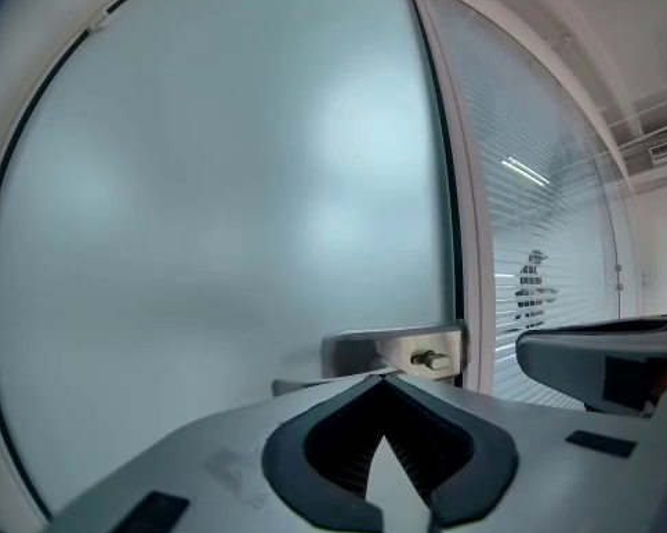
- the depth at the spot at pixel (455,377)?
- 9.0 inches
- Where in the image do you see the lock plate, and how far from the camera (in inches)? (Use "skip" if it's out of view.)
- (394,348), 8.8 inches
